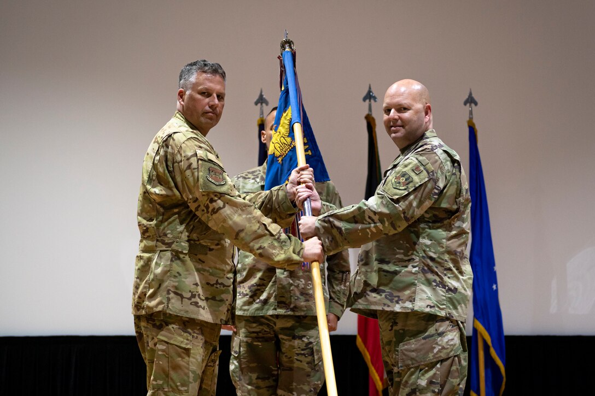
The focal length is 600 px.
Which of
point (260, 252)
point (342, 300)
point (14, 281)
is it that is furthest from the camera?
point (14, 281)

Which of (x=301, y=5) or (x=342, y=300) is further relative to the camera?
(x=301, y=5)

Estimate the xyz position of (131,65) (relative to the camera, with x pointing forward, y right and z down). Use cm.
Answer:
(483, -132, -106)

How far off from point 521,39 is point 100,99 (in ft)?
11.2

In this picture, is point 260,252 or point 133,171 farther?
point 133,171

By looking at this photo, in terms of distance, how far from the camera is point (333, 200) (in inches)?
135

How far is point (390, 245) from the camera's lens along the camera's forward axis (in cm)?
272

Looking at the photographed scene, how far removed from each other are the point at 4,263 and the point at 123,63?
5.91 ft

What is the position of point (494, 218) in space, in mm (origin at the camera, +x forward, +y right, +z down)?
(4785, 1555, 164)

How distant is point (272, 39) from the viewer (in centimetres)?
491

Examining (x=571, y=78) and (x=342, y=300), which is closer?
(x=342, y=300)

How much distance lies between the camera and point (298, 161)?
116 inches

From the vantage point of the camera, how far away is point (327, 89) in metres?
4.86

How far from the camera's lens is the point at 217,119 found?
8.77ft

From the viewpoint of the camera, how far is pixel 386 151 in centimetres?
482

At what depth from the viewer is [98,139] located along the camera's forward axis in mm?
4742

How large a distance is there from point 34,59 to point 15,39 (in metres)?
0.22

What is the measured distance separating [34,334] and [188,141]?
2915 millimetres

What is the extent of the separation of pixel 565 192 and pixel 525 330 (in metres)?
1.14

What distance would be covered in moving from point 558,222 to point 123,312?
347 centimetres

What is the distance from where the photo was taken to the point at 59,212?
4672mm

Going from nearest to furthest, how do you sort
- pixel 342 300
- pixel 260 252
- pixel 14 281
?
pixel 260 252 < pixel 342 300 < pixel 14 281

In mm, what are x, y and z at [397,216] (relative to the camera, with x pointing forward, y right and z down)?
(2604, 430, 78)
